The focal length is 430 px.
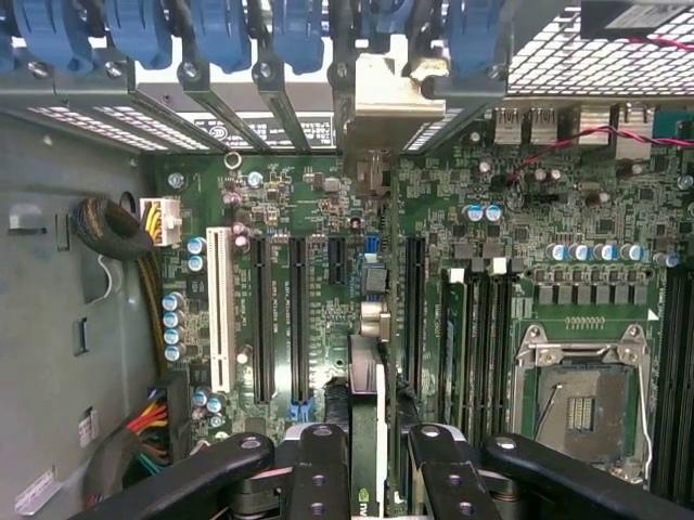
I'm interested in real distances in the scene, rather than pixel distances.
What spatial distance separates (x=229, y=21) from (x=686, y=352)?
0.904 ft

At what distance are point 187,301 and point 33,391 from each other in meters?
0.09

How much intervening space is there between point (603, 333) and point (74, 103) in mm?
262

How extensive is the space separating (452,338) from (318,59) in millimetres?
157

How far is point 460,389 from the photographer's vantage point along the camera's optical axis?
0.23 m

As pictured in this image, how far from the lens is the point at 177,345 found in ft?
0.75

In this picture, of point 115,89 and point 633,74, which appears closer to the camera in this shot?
point 115,89

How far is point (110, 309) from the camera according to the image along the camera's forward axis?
0.634 ft

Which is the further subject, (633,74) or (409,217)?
(409,217)

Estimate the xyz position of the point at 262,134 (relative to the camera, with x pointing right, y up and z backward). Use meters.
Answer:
(-0.035, 0.055, -0.181)

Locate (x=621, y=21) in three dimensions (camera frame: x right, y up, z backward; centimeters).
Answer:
(5.8, 5.1, -8.8)

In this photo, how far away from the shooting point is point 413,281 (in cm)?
22.7

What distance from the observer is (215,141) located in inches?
7.57

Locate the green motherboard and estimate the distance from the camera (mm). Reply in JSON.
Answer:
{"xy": [313, 217], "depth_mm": 227}

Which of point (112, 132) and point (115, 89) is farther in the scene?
point (112, 132)

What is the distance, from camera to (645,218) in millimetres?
228

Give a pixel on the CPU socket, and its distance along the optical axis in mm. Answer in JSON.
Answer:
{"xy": [580, 402], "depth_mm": 237}

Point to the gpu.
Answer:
[369, 373]

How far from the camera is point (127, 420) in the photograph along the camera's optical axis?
0.19 meters

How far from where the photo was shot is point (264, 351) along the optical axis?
0.23 metres
